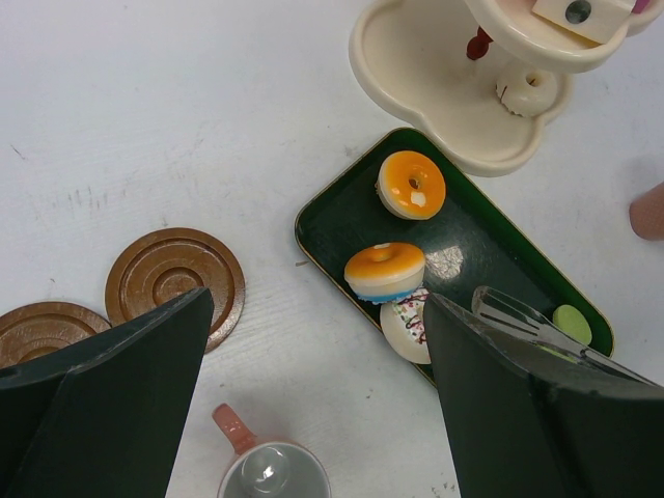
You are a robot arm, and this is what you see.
Measured from the camera, the closer of point (x=44, y=226) and point (x=393, y=51) is point (x=44, y=226).
Comparing point (x=579, y=344) and point (x=525, y=400), the smaller distance from the camera belongs to point (x=525, y=400).
The distance separating point (x=325, y=378) and point (x=525, y=400) is roughly 290 mm.
The straight-line distance between point (x=157, y=85) and point (x=44, y=226) is 162 mm.
Point (x=157, y=85) lies at roughly 382 mm from the camera.
Point (x=325, y=378) is at a depth of 348 mm.
The distance between the lens and point (x=388, y=216) is 400 mm.
The straight-line distance between point (x=579, y=344) and point (x=388, y=216) is 223 mm.
